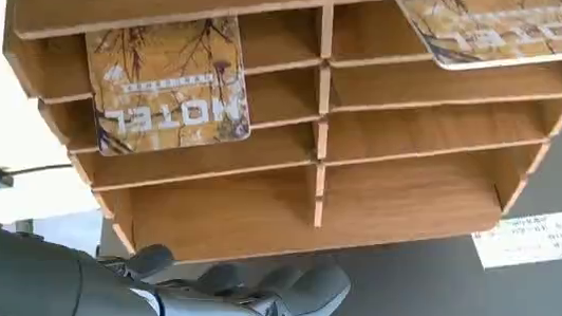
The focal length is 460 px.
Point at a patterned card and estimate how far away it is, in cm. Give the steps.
Location: (165, 68)
Endpoints: (94, 94), (243, 77)
Apparent size = √((243 − 94)² + (94 − 77)²) = 150 px
Physical size ≈ 5.2 cm
Distance = focal length × physical size / apparent size = 460 × 5.2 / 150 = 15.9 cm
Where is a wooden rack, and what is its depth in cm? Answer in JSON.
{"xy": [392, 152], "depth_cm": 19.4}
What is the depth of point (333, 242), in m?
0.240
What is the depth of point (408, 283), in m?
0.286
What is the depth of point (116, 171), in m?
0.204
